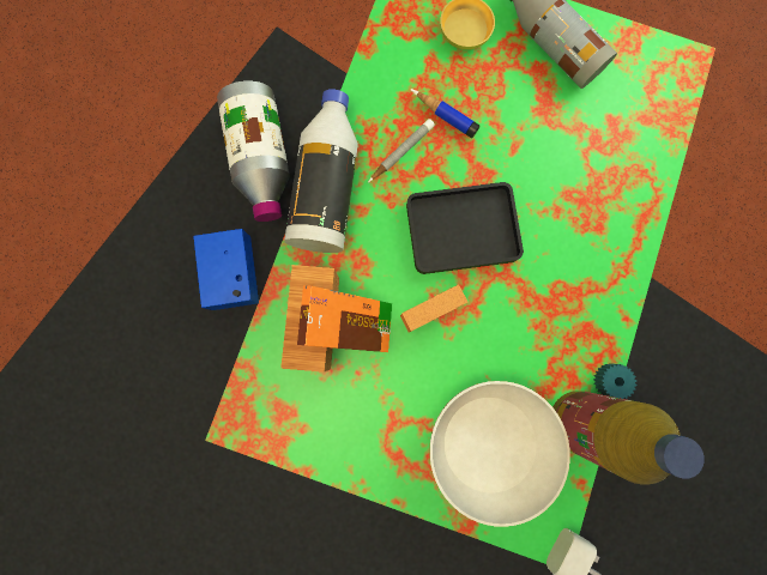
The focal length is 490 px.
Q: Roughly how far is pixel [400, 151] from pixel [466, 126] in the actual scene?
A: 83 mm
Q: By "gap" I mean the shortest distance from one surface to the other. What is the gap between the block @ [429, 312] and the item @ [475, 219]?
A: 22 mm
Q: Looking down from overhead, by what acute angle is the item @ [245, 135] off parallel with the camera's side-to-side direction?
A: 78°
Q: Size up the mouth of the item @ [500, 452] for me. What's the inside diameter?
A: 137 mm
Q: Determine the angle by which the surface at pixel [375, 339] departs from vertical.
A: 37°
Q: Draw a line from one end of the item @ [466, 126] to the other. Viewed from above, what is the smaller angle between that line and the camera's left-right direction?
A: 35°
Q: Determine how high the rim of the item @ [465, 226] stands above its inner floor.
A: 12 mm
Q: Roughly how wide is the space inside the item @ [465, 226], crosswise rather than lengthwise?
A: 85 mm
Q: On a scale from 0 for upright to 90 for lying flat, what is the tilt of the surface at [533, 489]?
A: 29°
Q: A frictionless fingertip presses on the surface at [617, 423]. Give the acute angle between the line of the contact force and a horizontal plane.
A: 29°
